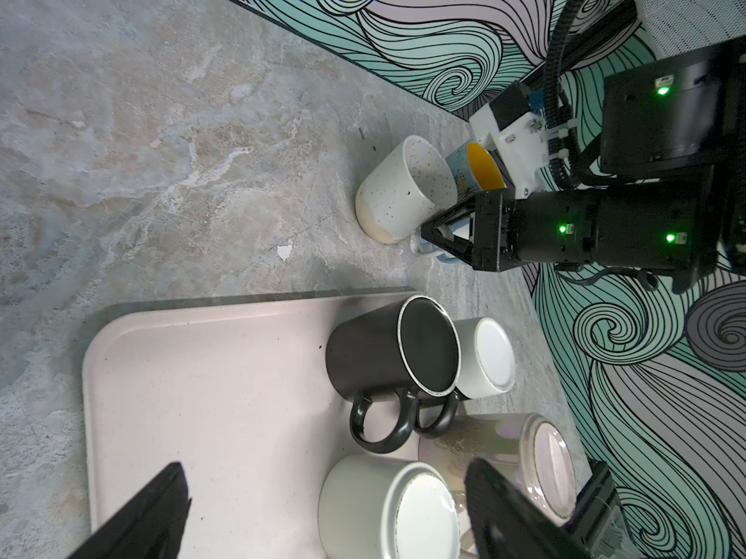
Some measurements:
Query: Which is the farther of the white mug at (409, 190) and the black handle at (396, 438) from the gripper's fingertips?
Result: the white mug
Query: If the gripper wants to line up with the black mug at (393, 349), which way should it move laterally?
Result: right
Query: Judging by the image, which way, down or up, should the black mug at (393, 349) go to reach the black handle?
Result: down
